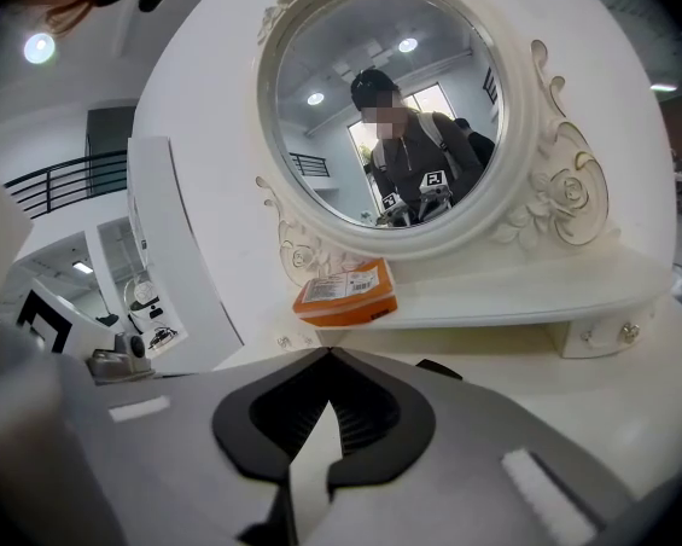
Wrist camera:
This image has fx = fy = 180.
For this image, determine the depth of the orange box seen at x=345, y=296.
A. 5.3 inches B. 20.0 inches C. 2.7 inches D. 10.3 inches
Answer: D
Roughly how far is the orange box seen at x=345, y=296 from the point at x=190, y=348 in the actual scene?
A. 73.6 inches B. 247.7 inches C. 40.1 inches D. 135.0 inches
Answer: C
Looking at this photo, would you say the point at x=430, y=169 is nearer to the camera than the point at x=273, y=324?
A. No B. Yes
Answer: B
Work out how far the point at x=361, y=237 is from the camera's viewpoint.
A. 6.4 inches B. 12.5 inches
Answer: B
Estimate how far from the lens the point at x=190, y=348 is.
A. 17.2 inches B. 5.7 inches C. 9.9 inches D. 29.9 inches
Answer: D
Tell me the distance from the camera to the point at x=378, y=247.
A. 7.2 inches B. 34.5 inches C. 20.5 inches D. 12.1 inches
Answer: D
